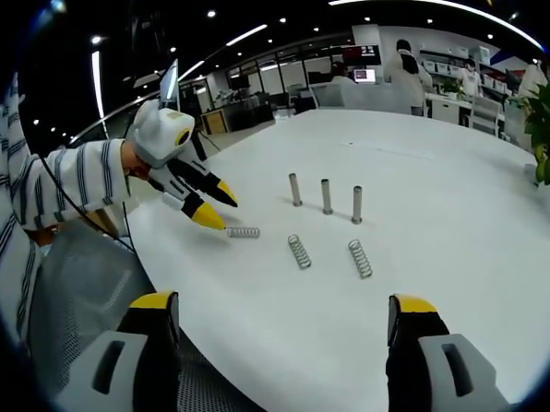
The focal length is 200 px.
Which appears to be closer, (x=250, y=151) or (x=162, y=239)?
(x=162, y=239)

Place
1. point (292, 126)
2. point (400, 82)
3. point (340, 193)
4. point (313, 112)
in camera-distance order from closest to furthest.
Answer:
point (340, 193) < point (292, 126) < point (313, 112) < point (400, 82)

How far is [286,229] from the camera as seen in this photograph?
11.73 inches

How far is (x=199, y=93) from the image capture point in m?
4.893

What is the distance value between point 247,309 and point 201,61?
5990mm

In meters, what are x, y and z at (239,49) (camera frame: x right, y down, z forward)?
(-1.078, -4.633, 4.323)

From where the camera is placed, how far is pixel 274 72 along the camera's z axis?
14.994 ft

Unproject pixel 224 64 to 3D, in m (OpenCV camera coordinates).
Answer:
(-1.563, -4.332, 4.706)

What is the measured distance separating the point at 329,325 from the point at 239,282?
0.126 meters

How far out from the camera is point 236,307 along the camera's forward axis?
20.6 cm

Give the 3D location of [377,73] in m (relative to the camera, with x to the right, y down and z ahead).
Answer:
(1.730, -2.294, 2.424)

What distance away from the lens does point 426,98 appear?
5.803 feet

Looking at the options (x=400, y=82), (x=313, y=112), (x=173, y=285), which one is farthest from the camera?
(x=400, y=82)

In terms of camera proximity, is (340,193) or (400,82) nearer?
(340,193)

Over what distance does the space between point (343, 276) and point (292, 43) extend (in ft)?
18.797

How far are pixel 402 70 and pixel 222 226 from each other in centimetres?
265.8

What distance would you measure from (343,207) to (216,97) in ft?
19.217

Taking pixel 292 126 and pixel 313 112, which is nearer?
pixel 292 126

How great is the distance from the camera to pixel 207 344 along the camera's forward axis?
16.9cm

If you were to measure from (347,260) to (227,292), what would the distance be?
0.157 metres

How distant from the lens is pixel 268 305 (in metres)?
0.201

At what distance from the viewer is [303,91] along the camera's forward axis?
4.239 m

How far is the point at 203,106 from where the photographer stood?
5.073m
